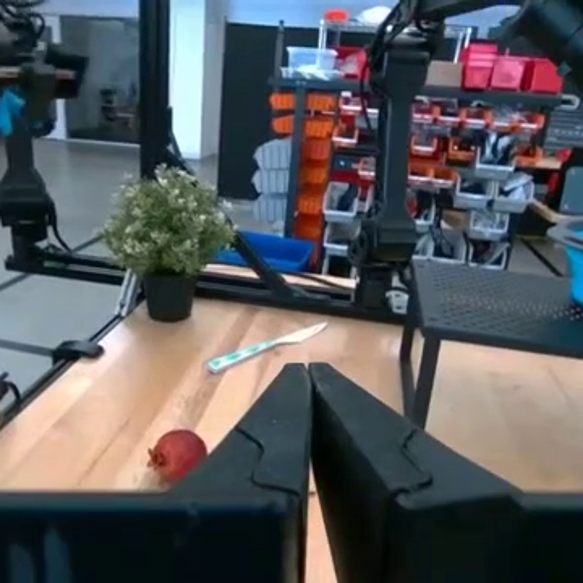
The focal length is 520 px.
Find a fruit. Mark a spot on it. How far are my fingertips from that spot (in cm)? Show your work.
Where the fingertips would meet: at (304, 383), depth ≈ 10.9 cm
Fruit: at (180, 451), depth ≈ 45.1 cm
Forward = object depth - fingertip depth = 45.1 - 10.9 = 34.2 cm
Right of the fingertips ≈ -7.4 cm
Down from the fingertips ≈ 11.7 cm
Total distance = √(forward² + right² + down²) = √(34.2² + (-7.4)² + 11.7²) = 36.9 cm
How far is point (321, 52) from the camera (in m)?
2.793
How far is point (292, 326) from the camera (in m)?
0.789
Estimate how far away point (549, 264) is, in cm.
364.7
